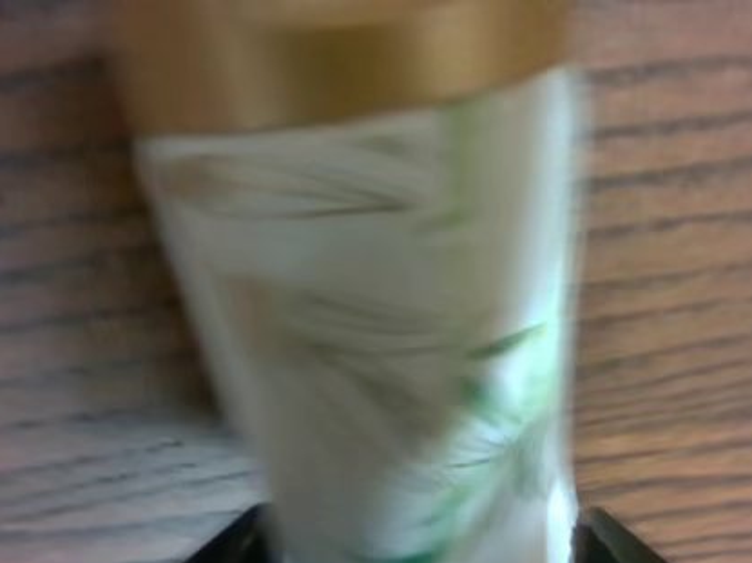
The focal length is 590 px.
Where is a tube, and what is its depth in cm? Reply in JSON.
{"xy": [356, 125], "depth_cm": 8.3}
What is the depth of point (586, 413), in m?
0.127
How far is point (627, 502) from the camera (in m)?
0.138
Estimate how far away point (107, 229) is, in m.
0.090
